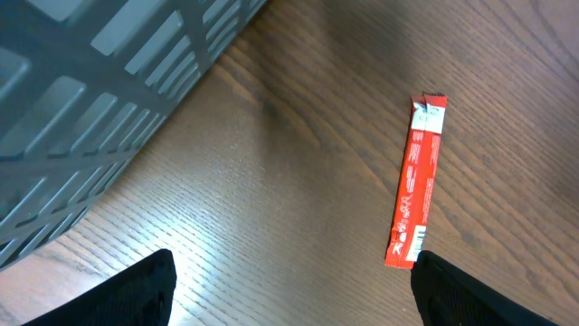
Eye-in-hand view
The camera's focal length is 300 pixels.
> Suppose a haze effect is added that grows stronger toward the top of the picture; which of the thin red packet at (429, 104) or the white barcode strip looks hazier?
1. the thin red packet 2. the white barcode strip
1. the thin red packet
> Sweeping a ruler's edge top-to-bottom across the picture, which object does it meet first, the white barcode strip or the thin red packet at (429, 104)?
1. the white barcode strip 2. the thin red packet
2. the thin red packet
